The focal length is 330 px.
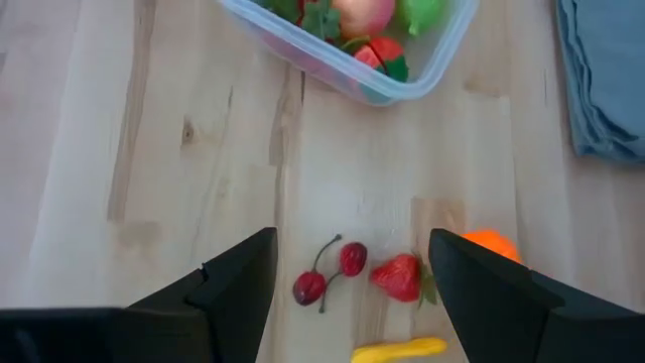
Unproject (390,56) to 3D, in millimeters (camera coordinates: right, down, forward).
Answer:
(45, -88, 224)

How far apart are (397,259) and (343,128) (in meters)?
0.106

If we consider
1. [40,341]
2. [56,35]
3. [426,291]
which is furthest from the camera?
[56,35]

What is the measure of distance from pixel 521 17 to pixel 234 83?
262 mm

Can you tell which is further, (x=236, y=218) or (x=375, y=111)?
(x=375, y=111)

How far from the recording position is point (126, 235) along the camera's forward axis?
0.225 meters

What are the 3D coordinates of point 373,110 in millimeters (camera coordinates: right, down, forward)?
(38, -59, 261)

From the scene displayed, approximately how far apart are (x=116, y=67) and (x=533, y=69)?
0.343 m

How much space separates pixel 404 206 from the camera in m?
0.250

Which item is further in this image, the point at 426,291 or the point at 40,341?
the point at 426,291

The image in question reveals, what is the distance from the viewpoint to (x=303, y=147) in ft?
0.818

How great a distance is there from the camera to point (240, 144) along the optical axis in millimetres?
244

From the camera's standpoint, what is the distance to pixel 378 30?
0.240 metres

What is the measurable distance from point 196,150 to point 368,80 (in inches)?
5.28

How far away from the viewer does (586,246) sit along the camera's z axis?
0.855ft

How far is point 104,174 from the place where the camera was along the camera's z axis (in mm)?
230

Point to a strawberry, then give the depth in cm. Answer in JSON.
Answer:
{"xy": [399, 277], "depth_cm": 21.6}

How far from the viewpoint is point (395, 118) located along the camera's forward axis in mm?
262
